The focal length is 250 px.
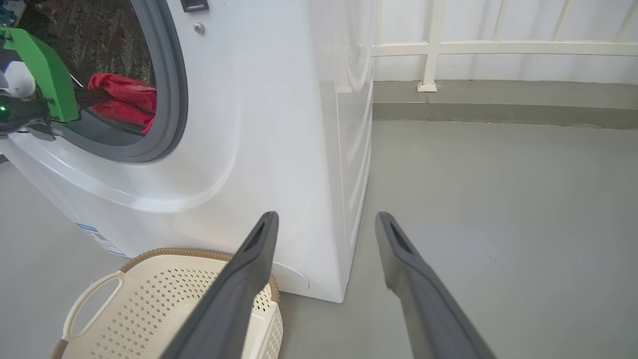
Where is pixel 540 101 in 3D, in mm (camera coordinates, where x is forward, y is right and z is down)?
(754, 716, -244)

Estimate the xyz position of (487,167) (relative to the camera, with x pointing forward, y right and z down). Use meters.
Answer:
(0.639, 0.453, -0.027)

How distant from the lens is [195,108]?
0.24 m

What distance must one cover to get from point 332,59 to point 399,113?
748 mm

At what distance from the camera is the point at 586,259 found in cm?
42.2

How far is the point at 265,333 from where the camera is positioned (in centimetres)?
27.0

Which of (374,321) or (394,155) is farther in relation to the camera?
(394,155)

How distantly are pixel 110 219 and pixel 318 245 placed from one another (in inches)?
15.27

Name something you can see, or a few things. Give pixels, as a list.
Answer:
- grey rubber ring (172, 99)

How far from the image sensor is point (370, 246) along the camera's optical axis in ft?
1.66

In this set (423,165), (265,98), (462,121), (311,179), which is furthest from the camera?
(462,121)

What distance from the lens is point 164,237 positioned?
15.97 inches

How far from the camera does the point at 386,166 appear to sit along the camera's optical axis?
0.69m

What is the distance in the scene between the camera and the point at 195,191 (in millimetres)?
322

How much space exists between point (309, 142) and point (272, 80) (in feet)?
0.18

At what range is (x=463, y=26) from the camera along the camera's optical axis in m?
0.79

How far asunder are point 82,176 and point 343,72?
434mm
